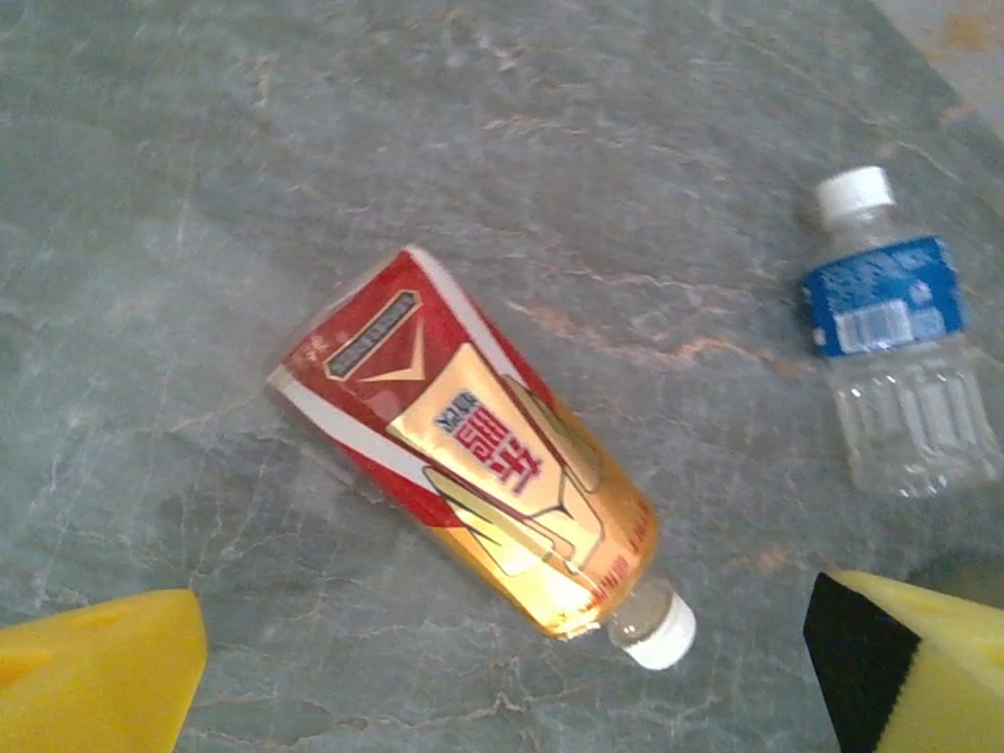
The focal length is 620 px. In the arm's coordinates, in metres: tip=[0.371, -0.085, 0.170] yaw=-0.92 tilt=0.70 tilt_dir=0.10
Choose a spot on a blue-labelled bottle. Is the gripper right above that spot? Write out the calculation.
Blue-labelled bottle: at (883, 291)
Going straight down, the gripper lands at: (342, 519)
Offset right in the picture ~ 0.234 m
Offset up in the picture ~ 0.097 m
Picture right, in the arm's axes = (cos(yaw), sin(yaw)) = (cos(-0.92), sin(-0.92)) = (0.606, -0.796)
Picture up, in the arm's axes = (-sin(yaw), cos(yaw)) = (0.796, 0.606)
Move = offset right * picture right + offset up * picture up = 0.234 * (0.606, -0.796) + 0.097 * (0.796, 0.606) = (0.219, -0.127) m
Target = tip + move = (0.371, -0.085) + (0.219, -0.127) = (0.590, -0.212) m
Distance to move = sqrt(0.219**2 + (-0.127)**2) = 0.253 m
Lined up (within 0.02 m)? 0.253 >= 0.02, so no
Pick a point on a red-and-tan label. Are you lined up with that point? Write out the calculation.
Red-and-tan label: at (410, 380)
Going straight down, the gripper lands at: (342, 519)
Offset right in the picture ~ 0.009 m
Offset up in the picture ~ 0.046 m
Picture right, in the arm's axes = (cos(yaw), sin(yaw)) = (cos(-0.92), sin(-0.92)) = (0.606, -0.796)
Picture up, in the arm's axes = (-sin(yaw), cos(yaw)) = (0.796, 0.606)
Move = offset right * picture right + offset up * picture up = 0.009 * (0.606, -0.796) + 0.046 * (0.796, 0.606) = (0.042, 0.021) m
Target = tip + move = (0.371, -0.085) + (0.042, 0.021) = (0.413, -0.064) m
Distance to move = sqrt(0.042**2 + 0.021**2) = 0.047 m
Lined up (within 0.02 m)? 0.047 >= 0.02, so no
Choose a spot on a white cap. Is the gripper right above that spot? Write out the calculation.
White cap: at (858, 189)
Going straight down, the gripper lands at: (342, 519)
Offset right in the picture ~ 0.238 m
Offset up in the picture ~ 0.152 m
Picture right, in the arm's axes = (cos(yaw), sin(yaw)) = (cos(-0.92), sin(-0.92)) = (0.606, -0.796)
Picture up, in the arm's axes = (-sin(yaw), cos(yaw)) = (0.796, 0.606)
Move = offset right * picture right + offset up * picture up = 0.238 * (0.606, -0.796) + 0.152 * (0.796, 0.606) = (0.265, -0.097) m
Target = tip + move = (0.371, -0.085) + (0.265, -0.097) = (0.636, -0.182) m
Distance to move = sqrt(0.265**2 + (-0.097)**2) = 0.282 m
Lined up (within 0.02 m)? 0.282 >= 0.02, so no
